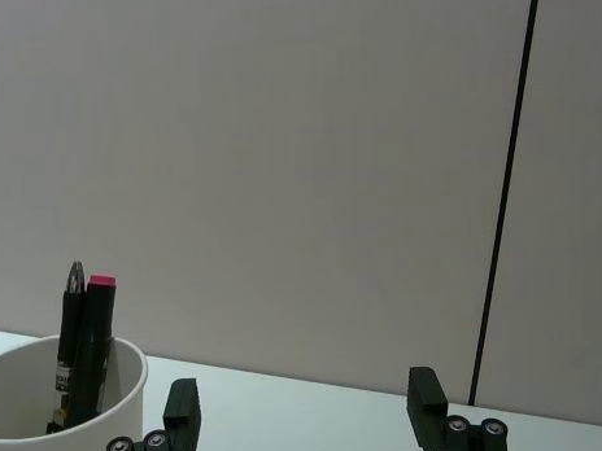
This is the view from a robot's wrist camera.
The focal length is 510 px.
Which one's nearer, the spot at pixel column 126, row 430 or the spot at pixel column 497, row 377?
The spot at pixel column 126, row 430

Check if the spot at pixel column 205, row 298 is closer to camera than the spot at pixel column 335, row 163.
No

How much distance separates the camera from the spot at pixel column 356, row 214?
Around 373 millimetres

How much distance separates the camera from the spot at pixel column 11, row 62?
Around 398 millimetres

How far does the spot at pixel column 393, row 245 sit from the spot at pixel column 335, row 163?
Around 73 millimetres

Give me the direct distance from the spot at pixel column 356, row 214 to the spot at pixel column 126, row 430.
Around 213 millimetres

